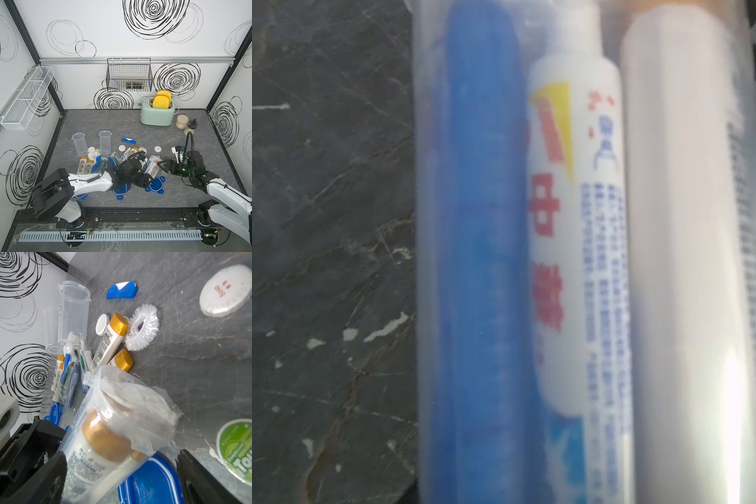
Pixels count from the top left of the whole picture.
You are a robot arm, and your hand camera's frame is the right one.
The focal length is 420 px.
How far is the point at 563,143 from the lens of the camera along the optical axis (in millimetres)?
63

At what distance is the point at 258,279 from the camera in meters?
0.14

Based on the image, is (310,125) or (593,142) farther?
(310,125)

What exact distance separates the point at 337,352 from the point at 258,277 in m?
0.03

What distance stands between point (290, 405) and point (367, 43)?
112 millimetres

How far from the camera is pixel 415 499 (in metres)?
0.09

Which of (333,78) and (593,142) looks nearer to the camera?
(593,142)

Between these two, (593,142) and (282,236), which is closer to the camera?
(593,142)

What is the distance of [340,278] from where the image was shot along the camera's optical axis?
0.15 m

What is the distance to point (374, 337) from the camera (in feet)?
0.50

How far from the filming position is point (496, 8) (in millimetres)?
71

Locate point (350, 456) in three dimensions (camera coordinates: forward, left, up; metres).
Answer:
(0.147, 0.043, -0.057)

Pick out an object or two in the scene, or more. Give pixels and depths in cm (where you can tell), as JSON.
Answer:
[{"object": "paste tube", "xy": [583, 134], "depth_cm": 6.3}, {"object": "blue brush", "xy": [479, 231]}, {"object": "tan-capped bottle", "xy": [686, 231], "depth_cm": 5.9}]

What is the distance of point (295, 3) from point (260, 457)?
0.429 feet

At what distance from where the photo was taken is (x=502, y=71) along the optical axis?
0.227 ft

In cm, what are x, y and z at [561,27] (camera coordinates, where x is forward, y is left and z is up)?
(6.7, -1.0, 3.5)

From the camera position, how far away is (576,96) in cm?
6.4

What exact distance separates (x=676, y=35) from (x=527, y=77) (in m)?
0.03
